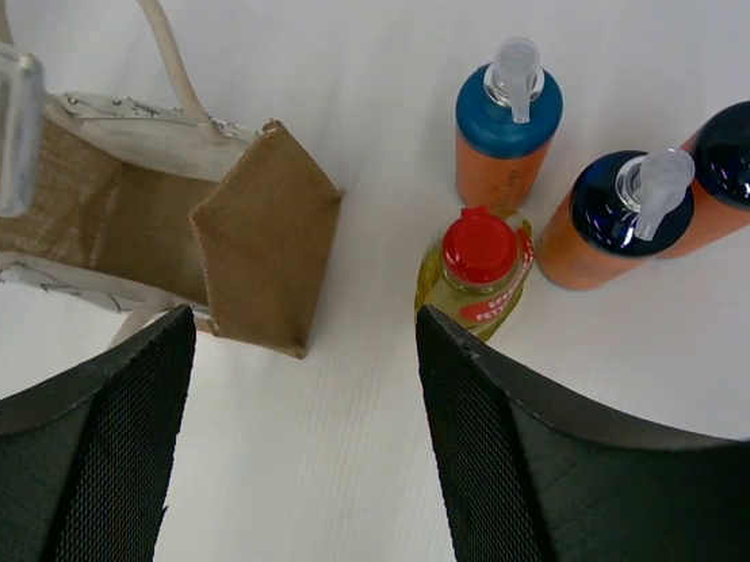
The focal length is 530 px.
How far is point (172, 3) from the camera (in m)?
0.532
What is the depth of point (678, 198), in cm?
21.8
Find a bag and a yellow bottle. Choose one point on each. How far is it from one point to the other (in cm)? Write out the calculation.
Bag: pixel (206, 237), depth ~ 29.6 cm
Yellow bottle: pixel (474, 270), depth ~ 20.7 cm
Offset in the image plane ~ 12.4 cm
Depth offset = 29.6 - 20.7 = 8.9 cm
Distance = sqrt(offset in the image plane**2 + depth offset**2) = sqrt(12.4**2 + 8.9**2) = 15.3 cm
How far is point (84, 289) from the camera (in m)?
0.342
